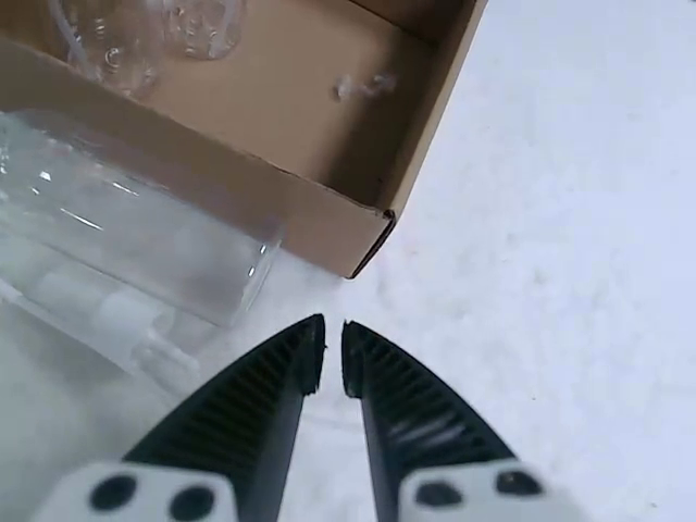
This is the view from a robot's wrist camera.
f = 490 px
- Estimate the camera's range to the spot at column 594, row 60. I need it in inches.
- I'd say 12.4 in.
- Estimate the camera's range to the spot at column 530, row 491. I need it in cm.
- Its depth is about 7.5 cm.
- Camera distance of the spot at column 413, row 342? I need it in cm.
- 20.4 cm.
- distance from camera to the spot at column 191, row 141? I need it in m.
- 0.161 m or so.
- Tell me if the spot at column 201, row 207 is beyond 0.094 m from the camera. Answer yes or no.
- Yes.
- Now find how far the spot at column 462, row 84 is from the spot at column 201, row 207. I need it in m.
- I'd say 0.161 m.
